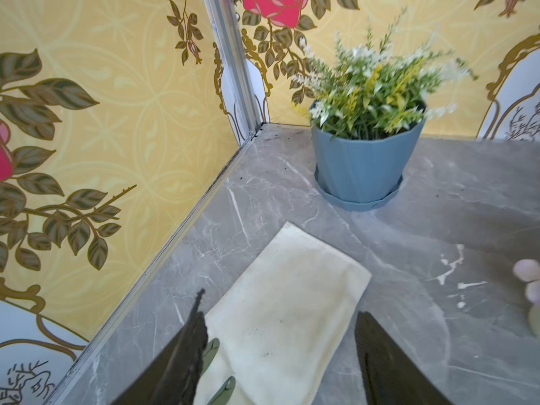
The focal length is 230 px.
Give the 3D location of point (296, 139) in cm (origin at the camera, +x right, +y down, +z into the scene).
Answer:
(5.8, -12.7, 47.9)

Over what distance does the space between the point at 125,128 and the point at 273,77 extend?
31.1 centimetres

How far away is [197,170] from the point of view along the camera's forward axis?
0.457 metres

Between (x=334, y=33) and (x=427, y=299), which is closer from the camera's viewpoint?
(x=427, y=299)

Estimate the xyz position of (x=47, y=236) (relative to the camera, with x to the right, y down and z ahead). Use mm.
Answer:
(-255, 36, 270)

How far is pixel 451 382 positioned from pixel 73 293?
0.426 meters

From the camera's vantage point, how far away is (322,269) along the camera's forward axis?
0.905ft

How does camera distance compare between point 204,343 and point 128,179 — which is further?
point 128,179

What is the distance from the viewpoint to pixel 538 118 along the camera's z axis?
1.142 feet

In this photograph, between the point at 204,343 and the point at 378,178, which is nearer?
the point at 204,343

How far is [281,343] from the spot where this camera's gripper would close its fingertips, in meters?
0.159

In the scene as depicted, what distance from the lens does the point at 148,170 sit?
0.365 meters

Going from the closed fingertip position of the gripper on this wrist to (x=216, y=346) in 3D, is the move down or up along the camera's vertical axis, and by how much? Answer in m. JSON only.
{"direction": "down", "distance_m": 0.092}

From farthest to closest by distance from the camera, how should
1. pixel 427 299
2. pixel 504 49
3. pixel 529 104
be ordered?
pixel 529 104, pixel 504 49, pixel 427 299

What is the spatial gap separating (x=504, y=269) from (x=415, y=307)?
109 mm

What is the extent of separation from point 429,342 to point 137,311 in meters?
0.332

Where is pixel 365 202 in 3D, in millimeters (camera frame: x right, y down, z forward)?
(134, 0, 313)

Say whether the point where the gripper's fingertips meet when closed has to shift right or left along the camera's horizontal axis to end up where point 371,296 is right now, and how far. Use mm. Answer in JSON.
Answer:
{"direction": "right", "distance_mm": 110}

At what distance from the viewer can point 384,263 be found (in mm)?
272

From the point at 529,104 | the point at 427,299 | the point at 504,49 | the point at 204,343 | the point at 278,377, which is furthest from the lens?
the point at 529,104

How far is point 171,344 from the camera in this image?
0.076m

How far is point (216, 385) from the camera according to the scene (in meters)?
0.220

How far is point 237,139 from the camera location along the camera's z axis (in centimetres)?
56.1

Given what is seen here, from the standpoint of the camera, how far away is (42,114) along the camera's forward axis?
0.811 feet

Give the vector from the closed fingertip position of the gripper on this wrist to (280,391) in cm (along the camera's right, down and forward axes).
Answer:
(0.6, 11.1, 11.1)

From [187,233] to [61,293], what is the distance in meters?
0.160

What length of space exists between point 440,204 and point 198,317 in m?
0.345
